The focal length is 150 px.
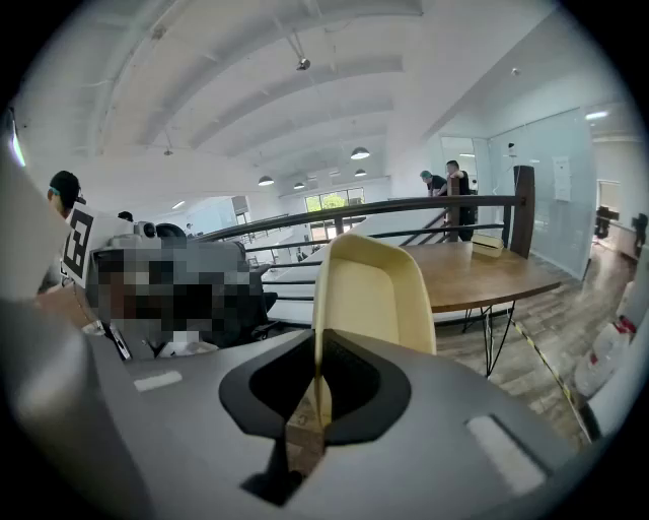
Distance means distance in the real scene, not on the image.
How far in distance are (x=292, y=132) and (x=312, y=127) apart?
1.816ft

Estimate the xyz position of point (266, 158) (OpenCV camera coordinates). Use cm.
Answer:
(-190.2, -328.6, 430.4)

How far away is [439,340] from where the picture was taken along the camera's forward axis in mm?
942

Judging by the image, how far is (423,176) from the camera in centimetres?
239.7

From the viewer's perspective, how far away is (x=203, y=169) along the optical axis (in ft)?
10.431

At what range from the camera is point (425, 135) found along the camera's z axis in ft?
6.591

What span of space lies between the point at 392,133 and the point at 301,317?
15.901 ft

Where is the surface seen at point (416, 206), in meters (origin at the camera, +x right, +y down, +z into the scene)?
(0.587, -0.338, 0.865)

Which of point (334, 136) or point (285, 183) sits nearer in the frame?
point (334, 136)

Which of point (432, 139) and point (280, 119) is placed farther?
point (280, 119)

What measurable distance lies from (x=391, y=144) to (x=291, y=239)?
514.0 centimetres

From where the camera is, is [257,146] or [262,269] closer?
[262,269]

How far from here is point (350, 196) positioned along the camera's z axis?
5983 millimetres

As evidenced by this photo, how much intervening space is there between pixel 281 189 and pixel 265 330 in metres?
5.902

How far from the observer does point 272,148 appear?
152.39 inches

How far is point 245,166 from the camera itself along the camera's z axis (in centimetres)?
433.2

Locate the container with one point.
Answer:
[369,295]

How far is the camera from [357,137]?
385.5 cm
